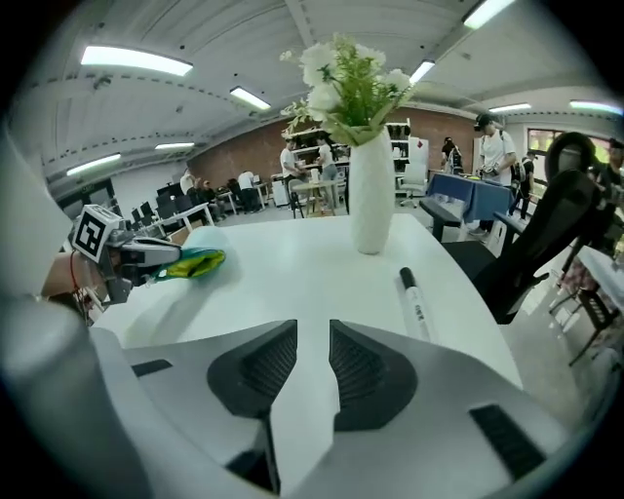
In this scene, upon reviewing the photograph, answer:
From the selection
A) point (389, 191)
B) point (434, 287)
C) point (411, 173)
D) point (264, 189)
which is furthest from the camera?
point (264, 189)

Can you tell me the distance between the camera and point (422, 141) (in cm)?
268.4

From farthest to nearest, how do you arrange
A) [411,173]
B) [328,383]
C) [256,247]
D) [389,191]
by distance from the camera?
[411,173], [256,247], [389,191], [328,383]

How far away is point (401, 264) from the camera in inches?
8.57

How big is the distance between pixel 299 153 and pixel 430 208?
3.848 meters

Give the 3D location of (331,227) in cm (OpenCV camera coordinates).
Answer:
(5.0, -5.8, 38.6)

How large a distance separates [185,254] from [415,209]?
353.4 cm

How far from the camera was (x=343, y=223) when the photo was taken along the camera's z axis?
1.306ft

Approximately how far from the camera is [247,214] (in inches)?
162.55

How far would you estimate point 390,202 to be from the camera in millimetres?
204

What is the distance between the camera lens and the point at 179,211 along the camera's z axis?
206.6 cm

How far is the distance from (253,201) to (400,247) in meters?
4.611

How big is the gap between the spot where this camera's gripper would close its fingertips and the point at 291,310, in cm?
8.0

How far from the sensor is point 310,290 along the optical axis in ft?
0.671

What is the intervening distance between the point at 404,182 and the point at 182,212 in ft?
14.533

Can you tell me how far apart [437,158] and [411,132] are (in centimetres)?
98.5

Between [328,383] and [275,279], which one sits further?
[275,279]

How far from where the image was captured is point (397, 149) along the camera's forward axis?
2.920 metres

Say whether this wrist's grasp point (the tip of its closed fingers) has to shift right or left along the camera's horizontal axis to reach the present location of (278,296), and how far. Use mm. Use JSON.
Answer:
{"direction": "left", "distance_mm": 43}

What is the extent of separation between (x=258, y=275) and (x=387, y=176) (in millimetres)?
262

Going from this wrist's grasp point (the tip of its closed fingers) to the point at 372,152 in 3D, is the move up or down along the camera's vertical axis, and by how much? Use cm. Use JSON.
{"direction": "up", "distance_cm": 18.7}

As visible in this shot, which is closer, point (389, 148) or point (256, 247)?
point (389, 148)

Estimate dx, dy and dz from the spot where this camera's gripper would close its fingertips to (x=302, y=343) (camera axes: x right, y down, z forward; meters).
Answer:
(-0.004, 0.045, 0.033)

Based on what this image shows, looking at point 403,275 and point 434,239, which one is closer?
point 403,275

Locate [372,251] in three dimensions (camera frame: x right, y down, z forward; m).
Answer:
(0.107, 0.004, 0.253)

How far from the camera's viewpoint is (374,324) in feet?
0.473

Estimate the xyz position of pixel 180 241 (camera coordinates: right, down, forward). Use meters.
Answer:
(-2.263, -0.145, 2.030)
